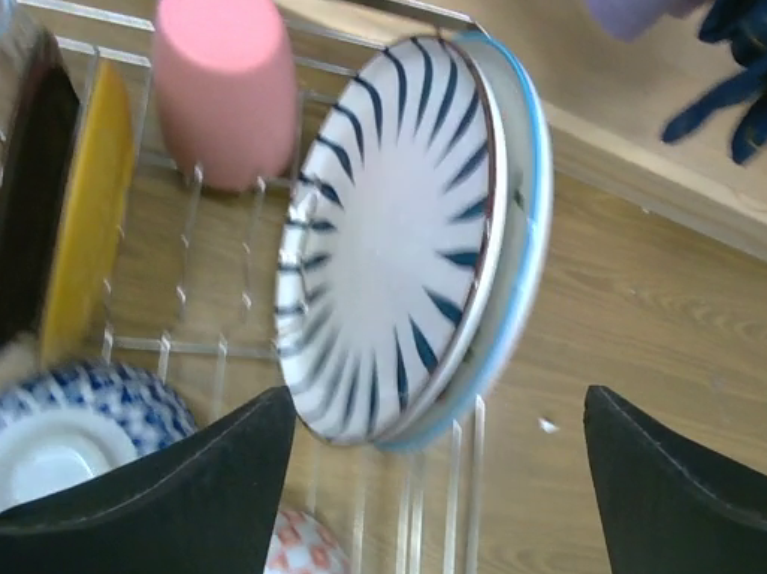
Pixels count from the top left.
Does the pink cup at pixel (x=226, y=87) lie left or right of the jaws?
I'd say left.
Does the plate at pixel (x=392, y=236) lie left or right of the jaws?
I'd say left.
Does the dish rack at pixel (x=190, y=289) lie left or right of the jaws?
I'd say left.
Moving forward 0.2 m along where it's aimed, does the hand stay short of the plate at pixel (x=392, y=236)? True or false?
false
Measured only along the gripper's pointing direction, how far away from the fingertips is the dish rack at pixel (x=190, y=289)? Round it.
About 17 cm along the axis.
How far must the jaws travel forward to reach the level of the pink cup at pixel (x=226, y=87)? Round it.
Still 17 cm.
